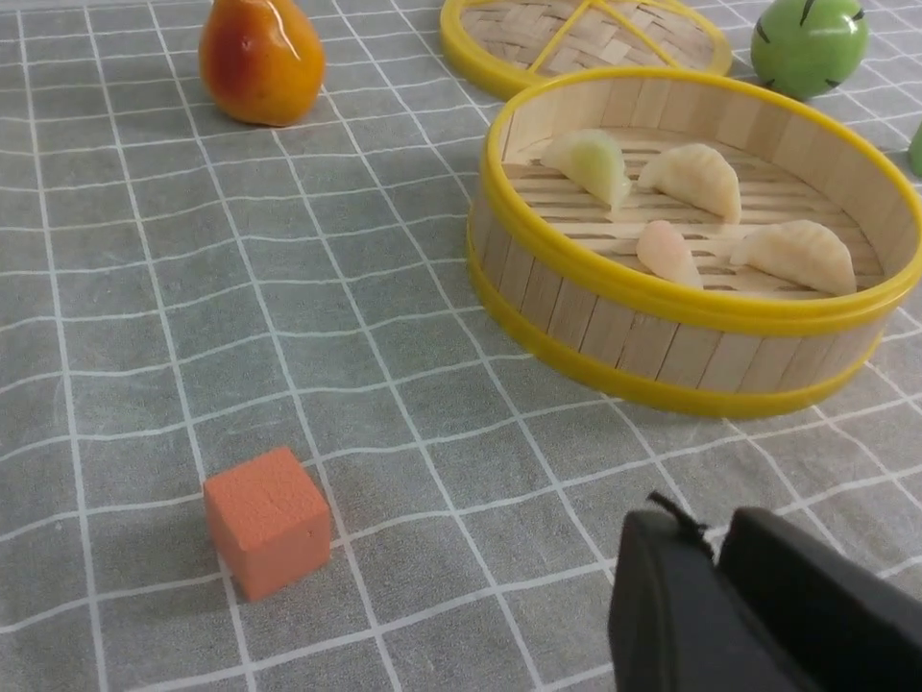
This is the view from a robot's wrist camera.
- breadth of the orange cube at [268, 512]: 0.045 meters.
